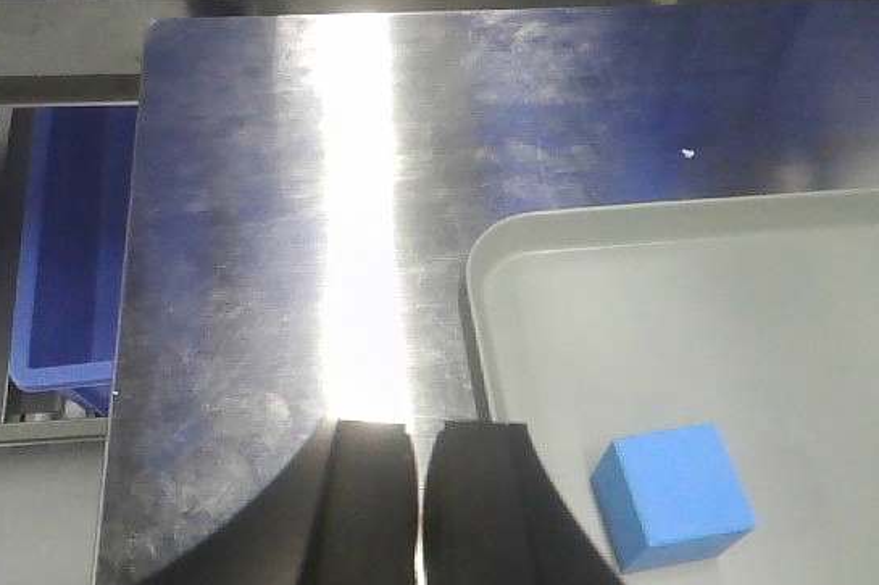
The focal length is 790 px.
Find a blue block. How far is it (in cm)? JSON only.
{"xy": [674, 505], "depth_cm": 24.6}
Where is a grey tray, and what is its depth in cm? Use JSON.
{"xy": [771, 318], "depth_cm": 32.6}
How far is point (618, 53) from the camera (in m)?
0.41
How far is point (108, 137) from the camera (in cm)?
103.8
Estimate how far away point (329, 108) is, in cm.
38.2
